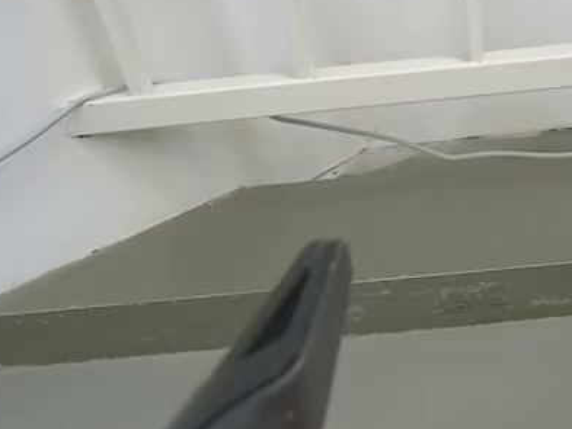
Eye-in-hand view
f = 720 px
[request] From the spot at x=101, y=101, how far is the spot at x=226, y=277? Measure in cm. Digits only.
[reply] 24.1
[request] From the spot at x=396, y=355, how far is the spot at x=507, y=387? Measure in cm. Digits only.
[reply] 13.2
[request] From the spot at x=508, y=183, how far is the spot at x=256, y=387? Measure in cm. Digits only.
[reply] 85.7
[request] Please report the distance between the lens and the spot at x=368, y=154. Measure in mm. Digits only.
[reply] 1048
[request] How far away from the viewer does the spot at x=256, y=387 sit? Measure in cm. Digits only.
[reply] 8.5
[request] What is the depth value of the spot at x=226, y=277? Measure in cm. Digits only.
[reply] 85.8
